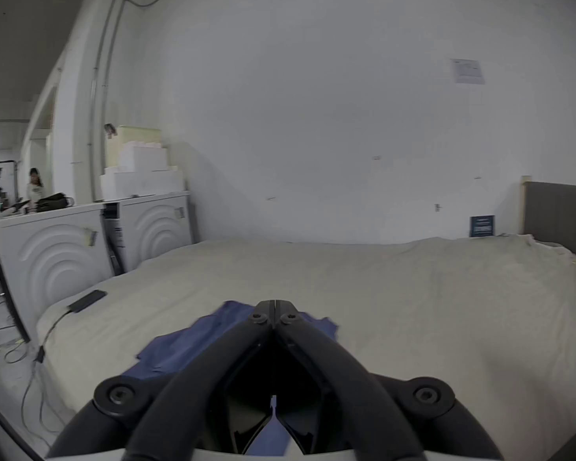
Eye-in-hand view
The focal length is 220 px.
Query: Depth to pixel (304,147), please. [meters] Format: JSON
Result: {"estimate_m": 1.229}
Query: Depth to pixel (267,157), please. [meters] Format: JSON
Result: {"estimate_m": 1.312}
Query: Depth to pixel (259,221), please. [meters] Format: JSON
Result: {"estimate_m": 1.430}
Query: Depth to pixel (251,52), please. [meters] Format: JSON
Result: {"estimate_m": 1.164}
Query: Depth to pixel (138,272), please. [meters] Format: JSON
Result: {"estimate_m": 0.863}
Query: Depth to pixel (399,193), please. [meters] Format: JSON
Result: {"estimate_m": 1.121}
